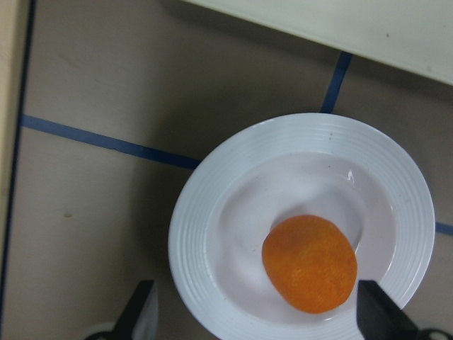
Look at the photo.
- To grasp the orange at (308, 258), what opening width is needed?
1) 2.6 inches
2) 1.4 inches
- 1)
